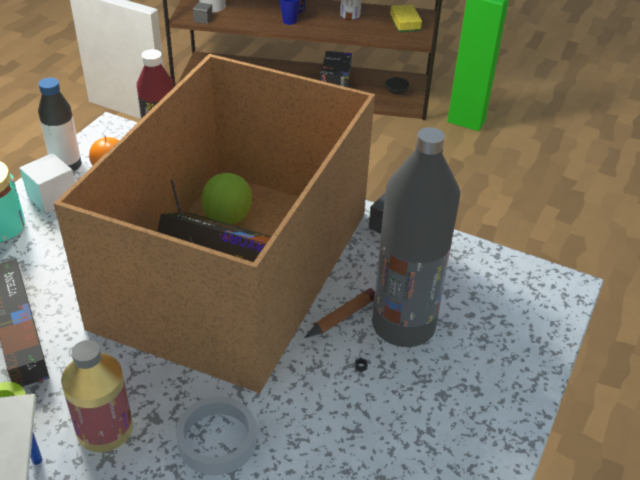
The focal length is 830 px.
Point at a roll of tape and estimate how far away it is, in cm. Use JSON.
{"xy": [222, 461], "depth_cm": 93.6}
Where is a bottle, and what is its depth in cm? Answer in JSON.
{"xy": [97, 398], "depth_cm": 90.3}
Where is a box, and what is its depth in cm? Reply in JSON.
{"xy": [19, 329], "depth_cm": 105.5}
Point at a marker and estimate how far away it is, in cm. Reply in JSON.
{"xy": [342, 313], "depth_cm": 112.1}
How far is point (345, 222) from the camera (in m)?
1.201
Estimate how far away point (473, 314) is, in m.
1.149
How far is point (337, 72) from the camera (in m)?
2.802
